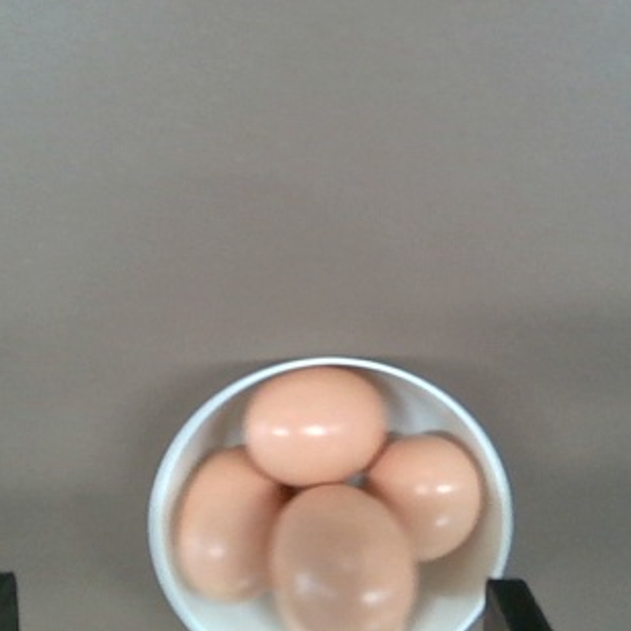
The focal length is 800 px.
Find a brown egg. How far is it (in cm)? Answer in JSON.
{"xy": [425, 476], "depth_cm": 26.5}
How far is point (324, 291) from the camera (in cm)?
29.5
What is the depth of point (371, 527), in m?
0.242
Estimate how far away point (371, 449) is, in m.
0.268
